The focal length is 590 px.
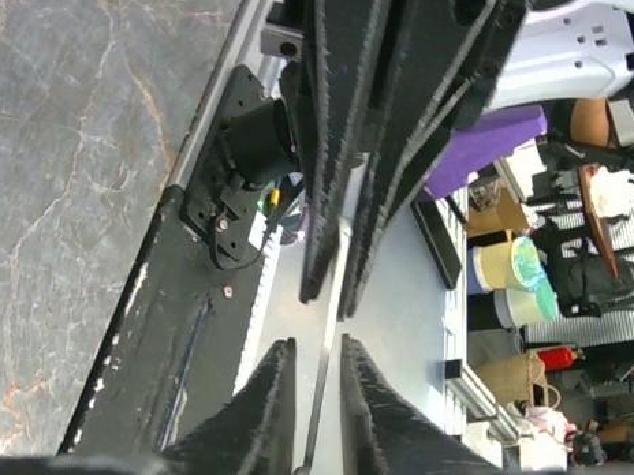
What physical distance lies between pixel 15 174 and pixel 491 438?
77.9cm

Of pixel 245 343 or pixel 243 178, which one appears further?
pixel 243 178

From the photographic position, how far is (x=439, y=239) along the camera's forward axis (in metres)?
0.910

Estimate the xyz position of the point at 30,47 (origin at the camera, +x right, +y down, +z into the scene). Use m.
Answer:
(-0.185, -0.123, 0.387)

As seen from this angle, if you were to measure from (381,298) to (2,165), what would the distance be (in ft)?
1.517

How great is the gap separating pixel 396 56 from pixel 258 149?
365mm

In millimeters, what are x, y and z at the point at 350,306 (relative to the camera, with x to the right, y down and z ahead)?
(9, 18, 154)

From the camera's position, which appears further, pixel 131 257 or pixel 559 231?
pixel 559 231

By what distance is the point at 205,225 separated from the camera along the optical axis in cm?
47.3

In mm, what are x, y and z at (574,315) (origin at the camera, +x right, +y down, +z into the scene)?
(1440, 442, 3247)

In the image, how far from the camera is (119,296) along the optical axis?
397mm

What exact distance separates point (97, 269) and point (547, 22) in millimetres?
367

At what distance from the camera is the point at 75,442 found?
33.6 centimetres

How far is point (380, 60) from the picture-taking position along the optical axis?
146mm

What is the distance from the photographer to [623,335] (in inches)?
143.04

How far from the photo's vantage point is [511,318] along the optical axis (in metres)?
2.580

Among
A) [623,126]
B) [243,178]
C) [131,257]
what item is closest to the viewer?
[131,257]

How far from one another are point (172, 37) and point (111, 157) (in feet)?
0.488

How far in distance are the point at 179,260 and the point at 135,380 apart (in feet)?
0.328

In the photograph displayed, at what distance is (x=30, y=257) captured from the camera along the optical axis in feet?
1.136

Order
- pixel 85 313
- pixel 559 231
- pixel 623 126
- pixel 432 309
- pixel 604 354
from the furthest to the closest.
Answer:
pixel 604 354 → pixel 559 231 → pixel 623 126 → pixel 432 309 → pixel 85 313

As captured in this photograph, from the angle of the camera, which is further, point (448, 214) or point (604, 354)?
point (604, 354)

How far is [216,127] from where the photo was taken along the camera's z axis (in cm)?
51.7
